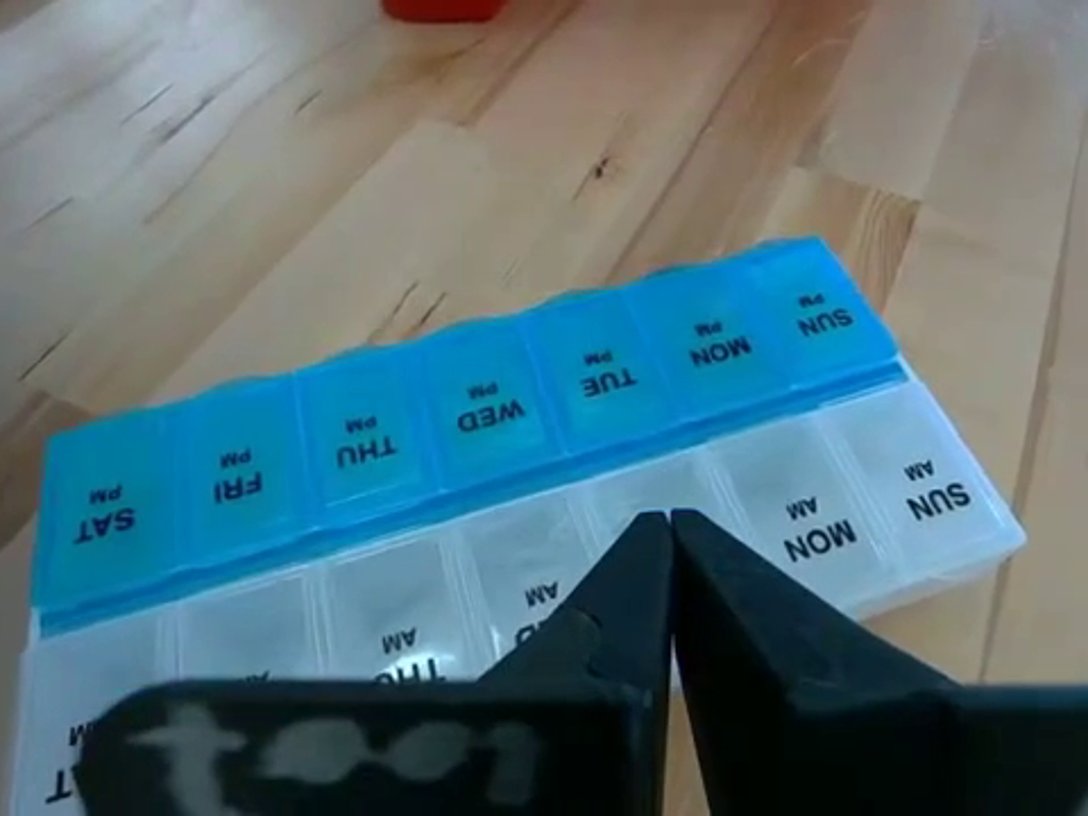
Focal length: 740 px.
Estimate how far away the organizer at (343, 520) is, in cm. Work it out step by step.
Actual size ≈ 19.1 cm
Opposite edges: (36, 625), (933, 400)
Size in the image = √((933 - 36)² + (625 - 400)²) = 925 px
Distance = focal length × actual size / size in the image = 740 × 19.1 / 925 = 15.3 cm
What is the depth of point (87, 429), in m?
0.165
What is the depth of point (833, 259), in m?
0.187
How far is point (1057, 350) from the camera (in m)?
0.211
